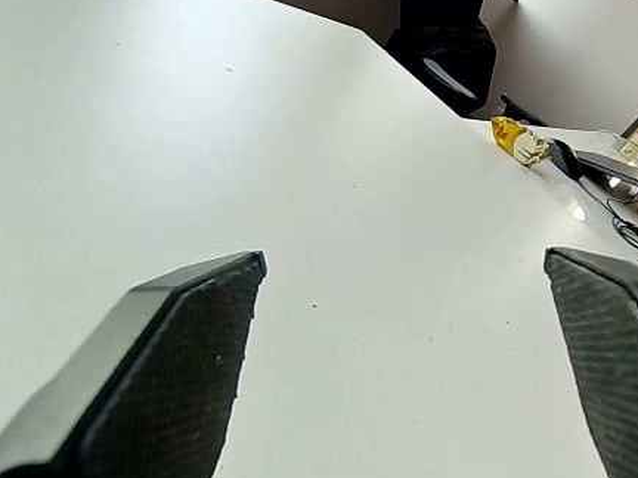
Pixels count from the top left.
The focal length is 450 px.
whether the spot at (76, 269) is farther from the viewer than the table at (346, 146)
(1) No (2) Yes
1
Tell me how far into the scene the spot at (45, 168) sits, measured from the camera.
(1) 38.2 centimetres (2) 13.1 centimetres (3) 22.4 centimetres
3
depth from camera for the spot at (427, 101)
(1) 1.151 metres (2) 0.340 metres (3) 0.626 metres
3
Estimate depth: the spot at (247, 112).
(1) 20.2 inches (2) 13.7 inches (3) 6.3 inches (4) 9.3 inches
2
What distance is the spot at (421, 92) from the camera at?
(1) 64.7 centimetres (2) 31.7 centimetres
1
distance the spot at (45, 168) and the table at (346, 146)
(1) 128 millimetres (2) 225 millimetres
2
